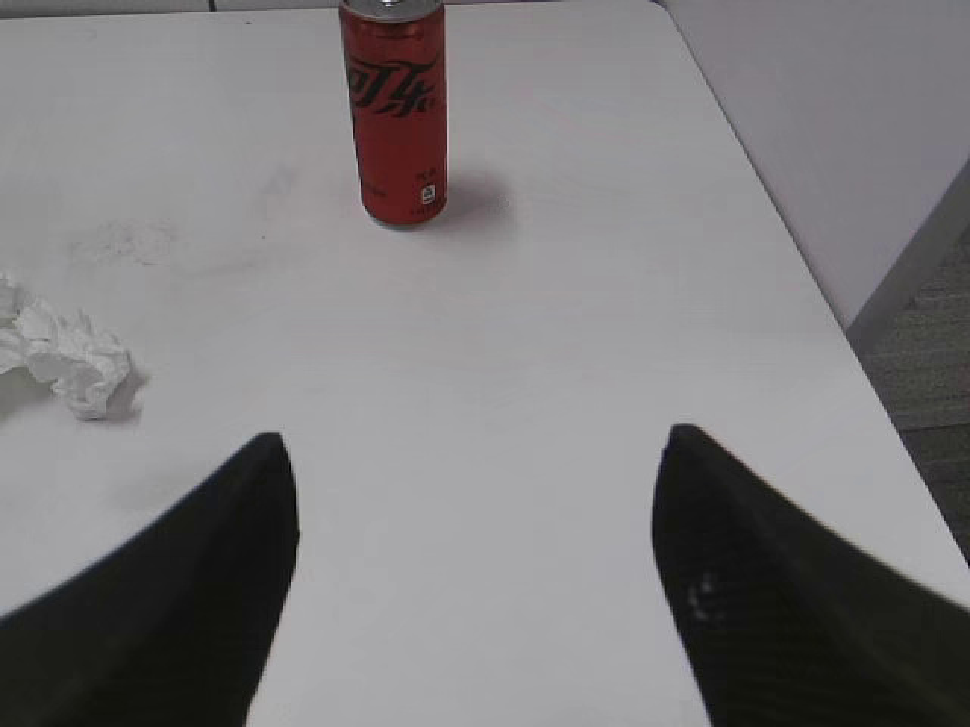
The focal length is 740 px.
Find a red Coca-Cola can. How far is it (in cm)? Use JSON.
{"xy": [393, 109], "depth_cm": 40.9}
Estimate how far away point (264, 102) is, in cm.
55.2
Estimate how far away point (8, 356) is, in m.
0.361
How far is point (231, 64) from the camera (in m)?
0.582
